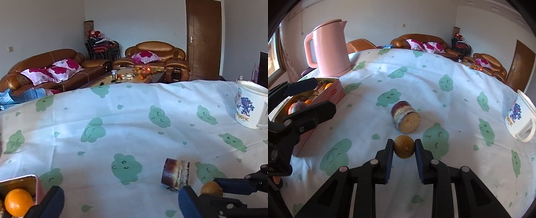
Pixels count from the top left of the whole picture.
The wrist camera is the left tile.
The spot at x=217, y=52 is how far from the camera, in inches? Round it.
149in from the camera.
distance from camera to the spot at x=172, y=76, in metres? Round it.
I'd estimate 3.18m.
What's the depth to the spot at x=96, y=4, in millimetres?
I'd estimate 3905mm.
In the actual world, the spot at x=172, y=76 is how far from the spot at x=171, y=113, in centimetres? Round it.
Close to 293cm.
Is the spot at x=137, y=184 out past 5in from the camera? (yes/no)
yes
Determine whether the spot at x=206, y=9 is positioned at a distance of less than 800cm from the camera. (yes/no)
yes
